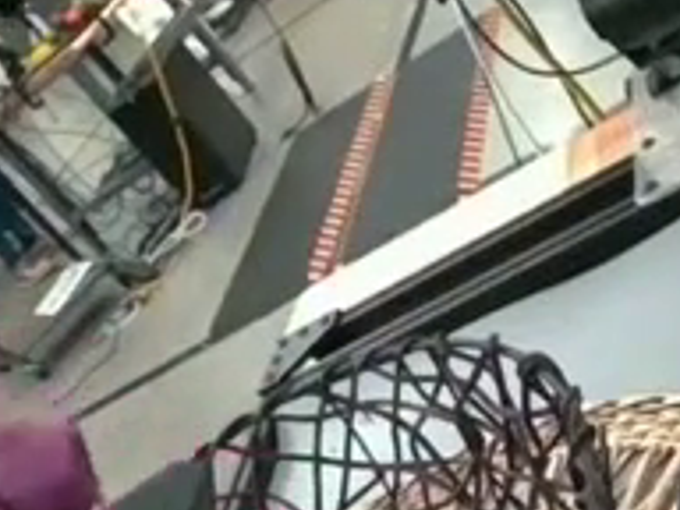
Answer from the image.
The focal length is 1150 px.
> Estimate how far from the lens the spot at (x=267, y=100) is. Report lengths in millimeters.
approx. 4842 millimeters
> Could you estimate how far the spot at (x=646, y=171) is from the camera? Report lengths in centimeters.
approx. 66.4 centimeters
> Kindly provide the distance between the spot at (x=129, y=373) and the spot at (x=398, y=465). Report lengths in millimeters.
approx. 3209 millimeters
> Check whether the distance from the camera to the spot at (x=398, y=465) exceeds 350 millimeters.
yes
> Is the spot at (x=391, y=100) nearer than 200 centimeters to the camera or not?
no
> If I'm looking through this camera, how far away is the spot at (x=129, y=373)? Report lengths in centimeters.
approx. 363.7 centimeters
